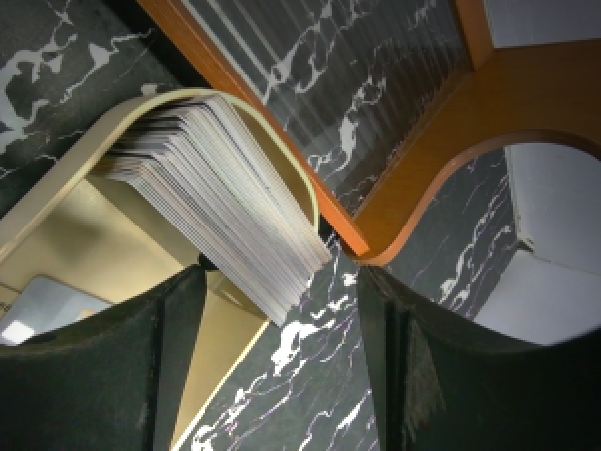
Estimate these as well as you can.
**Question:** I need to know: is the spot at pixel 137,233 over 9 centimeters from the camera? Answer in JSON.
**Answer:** {"answer": true}

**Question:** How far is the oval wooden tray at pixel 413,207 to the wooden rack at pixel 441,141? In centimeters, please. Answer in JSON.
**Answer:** {"answer_cm": 5.5}

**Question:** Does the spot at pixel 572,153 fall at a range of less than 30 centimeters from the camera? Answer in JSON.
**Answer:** {"answer": false}

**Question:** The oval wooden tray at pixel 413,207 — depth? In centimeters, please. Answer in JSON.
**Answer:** {"answer_cm": 23.1}

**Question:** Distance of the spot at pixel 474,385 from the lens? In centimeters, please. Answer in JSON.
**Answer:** {"answer_cm": 5.5}

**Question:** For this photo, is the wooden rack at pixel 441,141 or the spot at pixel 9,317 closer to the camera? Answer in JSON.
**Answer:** {"answer": "spot at pixel 9,317"}

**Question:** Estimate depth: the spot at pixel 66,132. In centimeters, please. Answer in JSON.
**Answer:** {"answer_cm": 13.8}

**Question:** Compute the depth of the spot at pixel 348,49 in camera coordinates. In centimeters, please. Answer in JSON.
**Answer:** {"answer_cm": 21.3}

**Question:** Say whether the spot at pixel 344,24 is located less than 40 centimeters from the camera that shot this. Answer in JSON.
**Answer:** {"answer": true}

